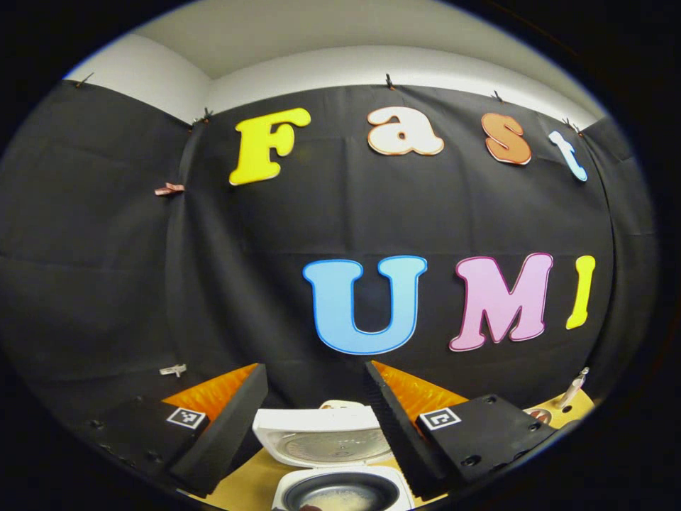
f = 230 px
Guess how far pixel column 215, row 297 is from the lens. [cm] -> 64
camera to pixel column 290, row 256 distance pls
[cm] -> 62
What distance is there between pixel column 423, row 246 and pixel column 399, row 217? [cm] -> 11
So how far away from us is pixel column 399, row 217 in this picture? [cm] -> 58
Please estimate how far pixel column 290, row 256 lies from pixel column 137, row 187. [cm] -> 62
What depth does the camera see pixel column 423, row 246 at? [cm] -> 56
